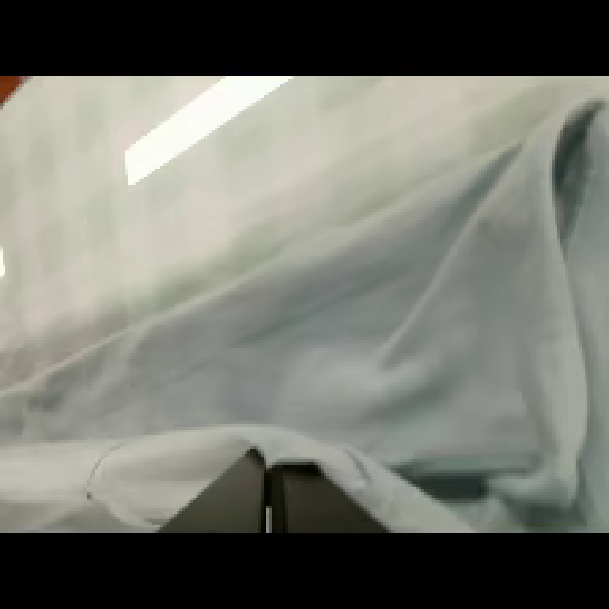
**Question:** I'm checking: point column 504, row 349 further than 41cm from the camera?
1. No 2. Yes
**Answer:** 1.

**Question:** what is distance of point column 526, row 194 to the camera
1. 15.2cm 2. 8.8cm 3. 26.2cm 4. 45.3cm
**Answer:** 3.

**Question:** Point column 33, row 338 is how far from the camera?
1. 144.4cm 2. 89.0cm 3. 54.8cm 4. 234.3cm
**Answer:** 3.

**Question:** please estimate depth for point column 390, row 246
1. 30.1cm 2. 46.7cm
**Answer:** 1.

